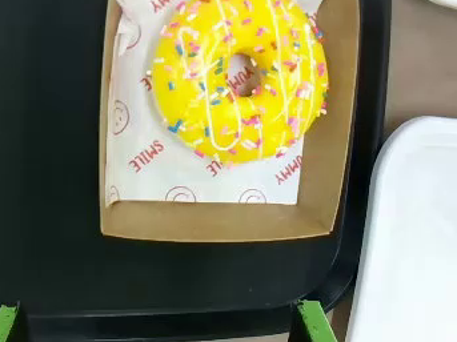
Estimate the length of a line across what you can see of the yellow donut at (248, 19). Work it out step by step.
True size ≈ 9.0 cm
Edge pixels: (154, 86), (324, 56)
Size in pixels = √((324 - 154)² + (86 - 56)²) = 173 px
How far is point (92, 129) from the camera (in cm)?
25.5
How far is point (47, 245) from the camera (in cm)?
26.0
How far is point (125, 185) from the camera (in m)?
0.262
